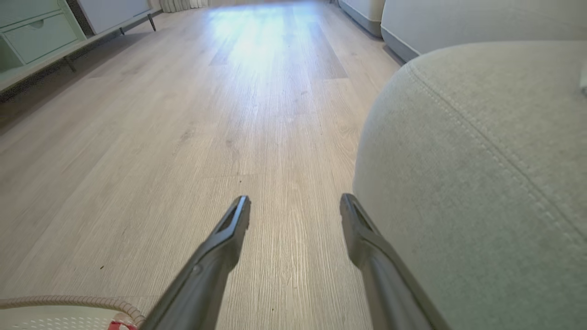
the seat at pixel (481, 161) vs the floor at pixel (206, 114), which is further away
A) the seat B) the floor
B
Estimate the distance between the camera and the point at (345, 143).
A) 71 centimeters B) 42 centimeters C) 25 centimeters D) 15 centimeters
A
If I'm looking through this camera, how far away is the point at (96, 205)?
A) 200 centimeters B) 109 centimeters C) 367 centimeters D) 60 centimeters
D
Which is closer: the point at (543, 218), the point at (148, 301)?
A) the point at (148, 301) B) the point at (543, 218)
B
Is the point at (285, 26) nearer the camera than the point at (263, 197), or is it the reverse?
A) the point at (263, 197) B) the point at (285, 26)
A
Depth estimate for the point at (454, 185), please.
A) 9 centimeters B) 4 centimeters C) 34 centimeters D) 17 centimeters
D
